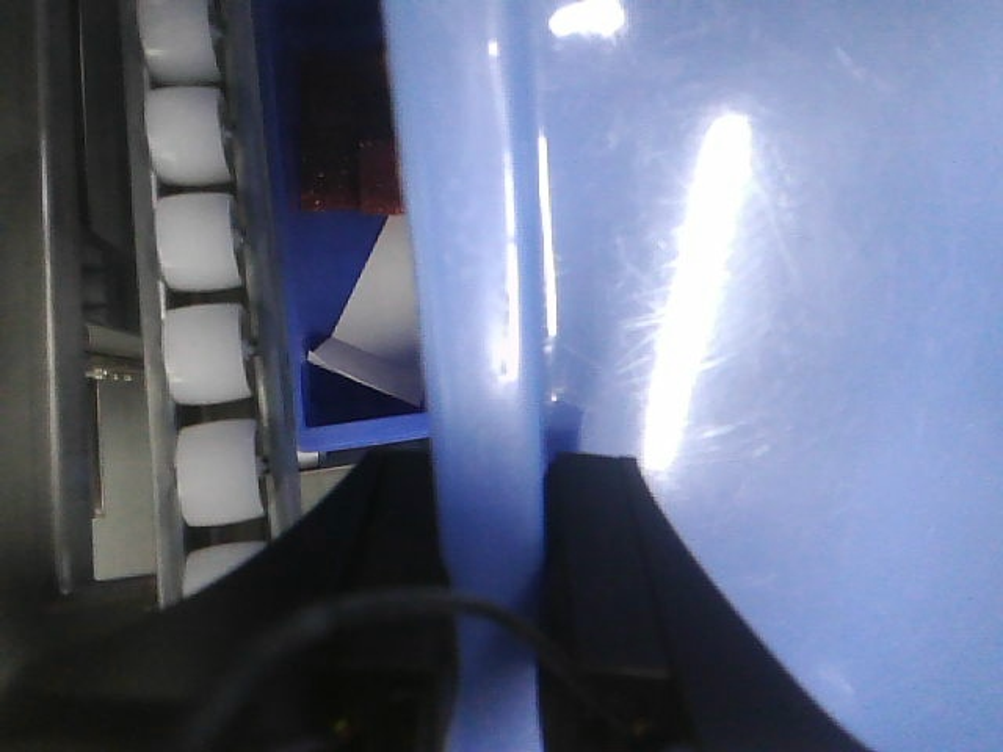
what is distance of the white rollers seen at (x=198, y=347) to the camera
approx. 9.6 in

